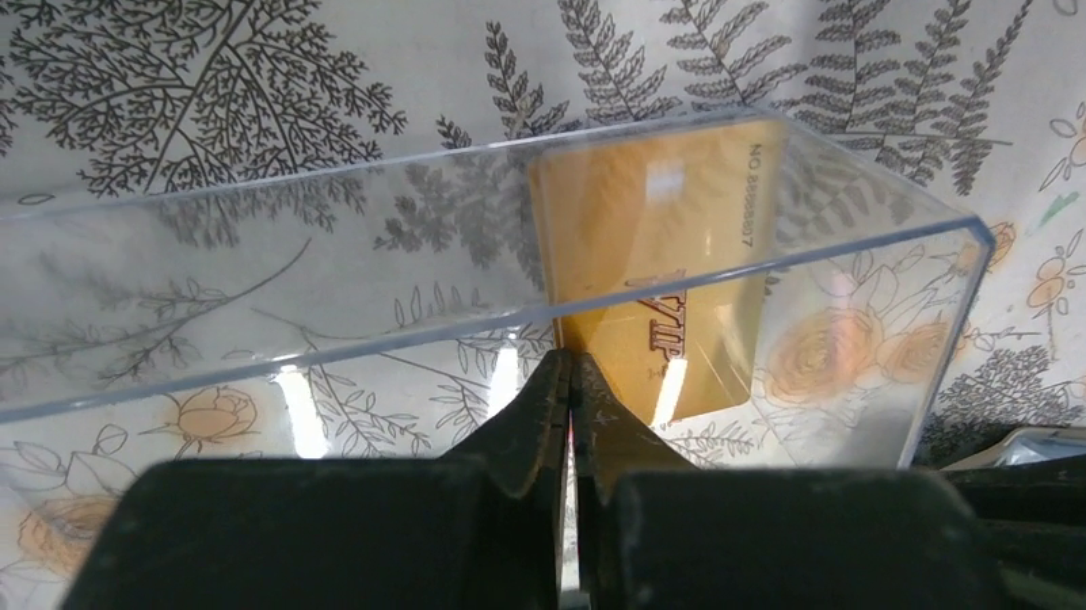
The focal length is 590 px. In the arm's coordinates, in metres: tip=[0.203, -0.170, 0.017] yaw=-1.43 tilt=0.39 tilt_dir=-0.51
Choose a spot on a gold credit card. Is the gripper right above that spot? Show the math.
Gold credit card: at (656, 202)
Going straight down, the gripper lands at: (561, 342)
Gap right in the picture: about 0.022 m
Gap up in the picture: about 0.040 m
Picture right, in the arm's axes = (cos(yaw), sin(yaw)) = (cos(-1.43), sin(-1.43)) = (0.140, -0.990)
Picture up, in the arm's axes = (-sin(yaw), cos(yaw)) = (0.990, 0.140)
Move = gap right * picture right + gap up * picture up = 0.022 * (0.140, -0.990) + 0.040 * (0.990, 0.140) = (0.043, -0.016) m
Target = tip + move = (0.203, -0.170) + (0.043, -0.016) = (0.246, -0.186) m
Distance to move = sqrt(0.043^2 + (-0.016)^2) = 0.046 m
Lined up (within 0.02 m)? 0.046 >= 0.02, so no
